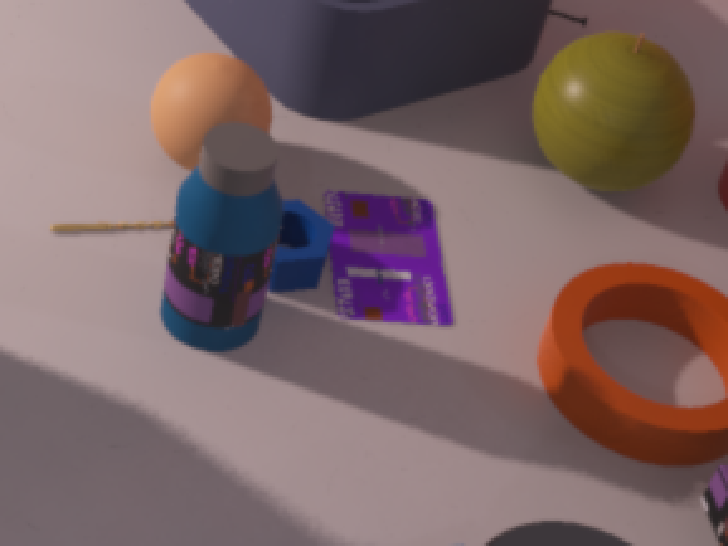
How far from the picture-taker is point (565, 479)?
67.2 centimetres

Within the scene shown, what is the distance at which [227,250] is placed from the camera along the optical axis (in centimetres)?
64.6

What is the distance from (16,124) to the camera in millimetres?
769

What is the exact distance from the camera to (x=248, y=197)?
63.8 centimetres

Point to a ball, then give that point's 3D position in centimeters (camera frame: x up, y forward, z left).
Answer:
(205, 104), at (7.6, 72.9, 7.2)

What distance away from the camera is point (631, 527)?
66.0cm
